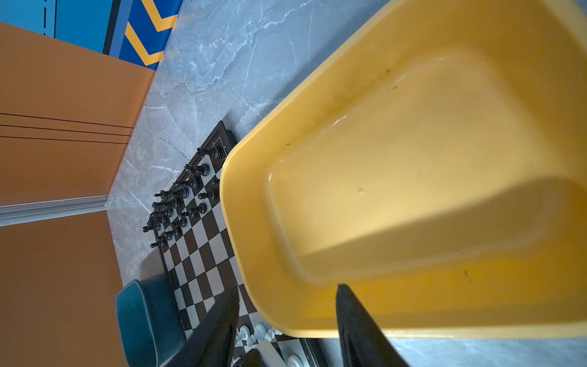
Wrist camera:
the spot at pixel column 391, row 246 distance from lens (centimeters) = 17.6
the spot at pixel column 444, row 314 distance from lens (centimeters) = 11.3
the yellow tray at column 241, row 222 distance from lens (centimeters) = 22.3
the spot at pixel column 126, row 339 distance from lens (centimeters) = 50.5
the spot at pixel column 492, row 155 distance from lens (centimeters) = 13.6
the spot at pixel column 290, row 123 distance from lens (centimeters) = 18.3
